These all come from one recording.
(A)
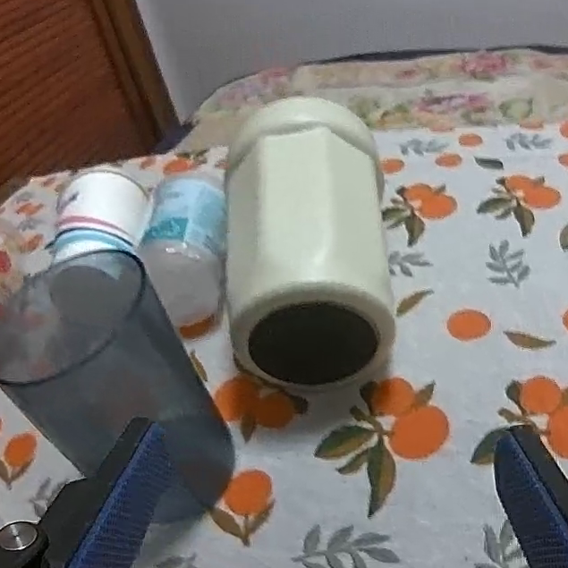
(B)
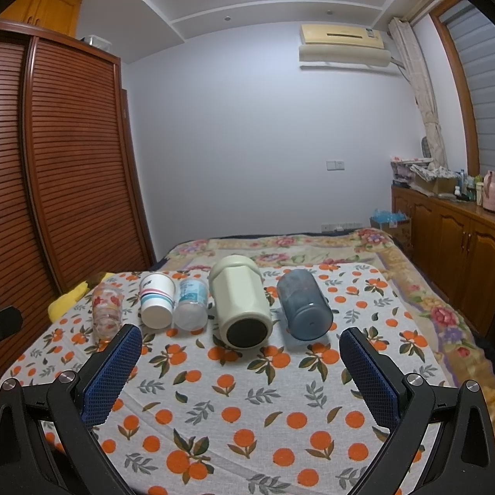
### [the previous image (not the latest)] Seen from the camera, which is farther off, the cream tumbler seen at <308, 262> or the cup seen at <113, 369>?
The cream tumbler is the more distant one.

